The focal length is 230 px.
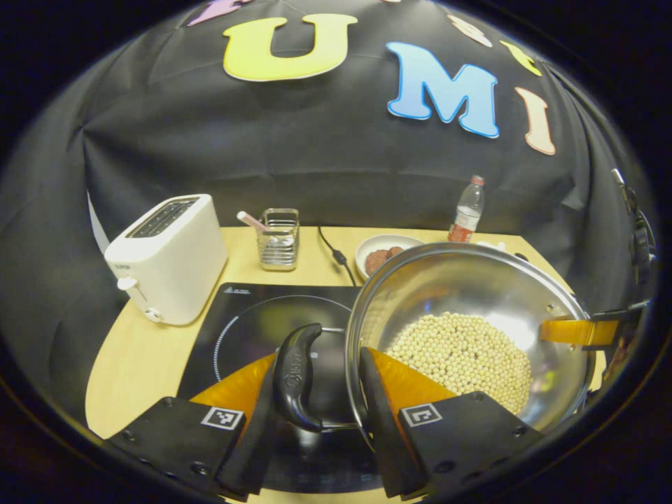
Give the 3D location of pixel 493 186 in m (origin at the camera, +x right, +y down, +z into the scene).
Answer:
(0.500, -0.231, 0.545)

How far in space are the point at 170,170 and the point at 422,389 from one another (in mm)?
711

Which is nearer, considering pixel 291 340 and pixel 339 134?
pixel 291 340

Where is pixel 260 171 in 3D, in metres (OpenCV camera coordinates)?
(-0.190, -0.236, 0.518)

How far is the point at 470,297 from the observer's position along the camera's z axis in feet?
0.787

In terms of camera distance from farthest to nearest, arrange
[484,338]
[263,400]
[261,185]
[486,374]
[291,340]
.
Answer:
[261,185] > [484,338] > [486,374] > [291,340] > [263,400]

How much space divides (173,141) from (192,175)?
5.28 inches

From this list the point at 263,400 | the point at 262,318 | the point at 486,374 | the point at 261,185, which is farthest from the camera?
the point at 261,185

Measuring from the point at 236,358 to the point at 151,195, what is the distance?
24.49 inches

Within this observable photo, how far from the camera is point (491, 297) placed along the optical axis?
9.19 inches

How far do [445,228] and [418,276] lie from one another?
1.787 ft

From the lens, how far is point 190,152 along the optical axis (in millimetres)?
443

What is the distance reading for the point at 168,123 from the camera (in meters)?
0.366

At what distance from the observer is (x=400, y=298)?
21.6cm

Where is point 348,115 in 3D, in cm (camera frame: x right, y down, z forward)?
(3.7, -37.6, 44.7)

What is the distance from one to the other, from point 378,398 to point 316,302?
0.251 m

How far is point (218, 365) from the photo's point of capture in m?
0.218

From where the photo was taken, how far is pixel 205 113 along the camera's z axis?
1.248 feet

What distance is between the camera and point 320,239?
57.6 cm

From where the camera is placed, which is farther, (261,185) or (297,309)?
(261,185)

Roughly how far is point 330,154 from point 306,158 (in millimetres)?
61

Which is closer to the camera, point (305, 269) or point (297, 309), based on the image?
point (297, 309)

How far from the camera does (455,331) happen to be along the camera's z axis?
0.215m
